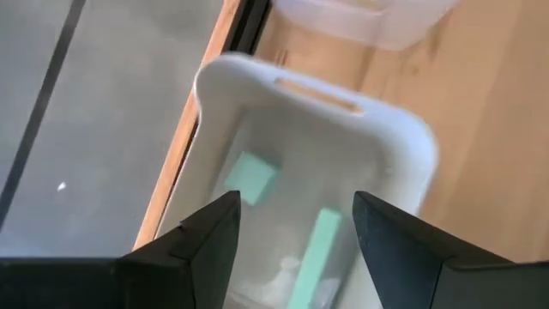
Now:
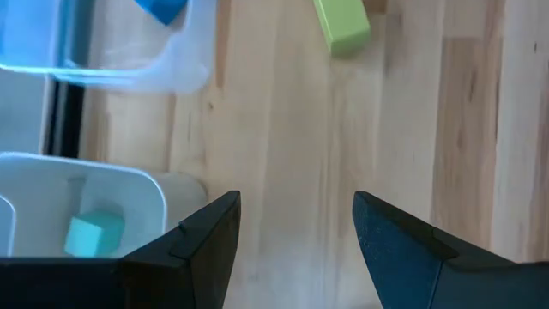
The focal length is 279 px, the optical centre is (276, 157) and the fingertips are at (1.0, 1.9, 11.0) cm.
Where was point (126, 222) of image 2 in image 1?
[283, 172]
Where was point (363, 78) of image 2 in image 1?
out of view
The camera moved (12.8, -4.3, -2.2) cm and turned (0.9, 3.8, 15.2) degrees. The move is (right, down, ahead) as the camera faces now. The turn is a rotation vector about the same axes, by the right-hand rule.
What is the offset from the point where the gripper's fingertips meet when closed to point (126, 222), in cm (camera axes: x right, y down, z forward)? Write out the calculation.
In image 1: (283, 172)
Lens distortion: small
With the camera's turn undone = (283, 172) rotated by (-0.9, -3.8, -15.2) degrees = (269, 176)
Shift in x = 269 − 126 = 143 px
Pixels from centre = 269 − 276 = -7 px
Depth = (focal length × move right − pixels from centre × move ahead) / shift = (279 × 12.8 − (-7) × (-2.2)) / 143 = (3571.2 − 15.4) / 143 = 3555.8 / 143 = 24.9 cm
Right of the camera ≈ -13.6 cm
Down from the camera ≈ 5.9 cm
From the fingertips = (right, down, depth) − fingertips = (-13.6, 5.9, 24.9) − (1.0, 1.9, 11.0) = (-14.6, 4.0, 13.9) cm
If I closed now, would that point be between the fingertips? no
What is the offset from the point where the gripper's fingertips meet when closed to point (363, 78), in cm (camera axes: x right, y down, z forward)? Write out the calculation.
In image 1: out of view, so can't triangulate
Depth by eye ≈ 21.9 cm
Right of the camera = (x − centre x) × depth / focal length = (363 − 276) × 21.9 / 279 = 6.8 cm
Down from the camera = (y − centre y) × depth / focal length = (78 − 157) × 21.9 / 279 = -6.2 cm
From the fingertips = (right, down, depth) − fingertips = (6.8, -6.2, 21.9) − (1.0, 1.9, 11.0) = (5.8, -8.1, 10.9) cm
If I closed now, would that point be between the fingertips? no
